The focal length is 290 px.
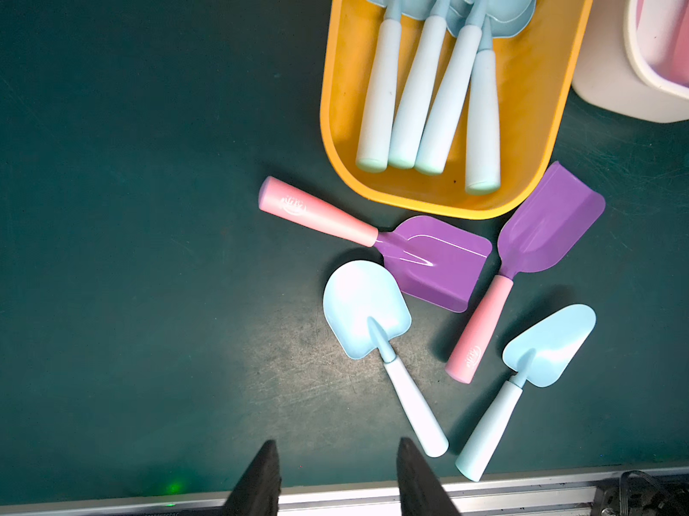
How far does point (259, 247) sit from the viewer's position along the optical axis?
0.857 ft

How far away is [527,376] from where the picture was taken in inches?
12.29

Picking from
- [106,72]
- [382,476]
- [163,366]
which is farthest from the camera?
[382,476]

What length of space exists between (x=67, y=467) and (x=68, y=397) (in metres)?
0.07

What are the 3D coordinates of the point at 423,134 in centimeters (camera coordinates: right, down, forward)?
(6.5, -9.3, 24.2)

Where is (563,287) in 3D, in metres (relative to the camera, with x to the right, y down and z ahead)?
(0.231, 0.030, 0.309)

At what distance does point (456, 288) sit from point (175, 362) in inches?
10.80

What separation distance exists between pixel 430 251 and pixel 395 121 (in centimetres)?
11.0

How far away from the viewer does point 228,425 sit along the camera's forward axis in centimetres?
28.5

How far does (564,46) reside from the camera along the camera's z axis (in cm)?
20.4

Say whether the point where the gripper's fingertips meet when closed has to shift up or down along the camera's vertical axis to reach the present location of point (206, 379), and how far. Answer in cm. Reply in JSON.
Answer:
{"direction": "down", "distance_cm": 5.7}

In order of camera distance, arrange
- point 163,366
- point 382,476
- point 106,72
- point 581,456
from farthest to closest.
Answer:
point 581,456 → point 382,476 → point 163,366 → point 106,72

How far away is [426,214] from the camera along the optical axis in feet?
0.91

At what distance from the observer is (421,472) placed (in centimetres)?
7.3

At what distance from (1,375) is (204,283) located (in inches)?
7.86

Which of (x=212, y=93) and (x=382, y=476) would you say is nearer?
(x=212, y=93)

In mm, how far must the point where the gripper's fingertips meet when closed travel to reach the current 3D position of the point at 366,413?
235

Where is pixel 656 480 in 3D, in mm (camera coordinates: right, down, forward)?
(398, 265, 361)

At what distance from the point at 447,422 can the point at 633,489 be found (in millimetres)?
268

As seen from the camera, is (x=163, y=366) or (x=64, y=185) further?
(x=163, y=366)

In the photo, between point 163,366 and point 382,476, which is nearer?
point 163,366

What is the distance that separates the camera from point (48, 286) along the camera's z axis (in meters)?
0.24

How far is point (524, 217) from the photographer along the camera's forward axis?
0.912 feet

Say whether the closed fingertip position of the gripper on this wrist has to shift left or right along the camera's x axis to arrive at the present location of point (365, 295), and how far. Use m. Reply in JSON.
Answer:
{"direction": "right", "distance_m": 0.021}

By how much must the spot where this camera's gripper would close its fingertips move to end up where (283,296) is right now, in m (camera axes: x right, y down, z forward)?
(-0.056, -0.020, 0.178)

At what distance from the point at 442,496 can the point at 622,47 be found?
11.58 inches

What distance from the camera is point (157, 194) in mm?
243
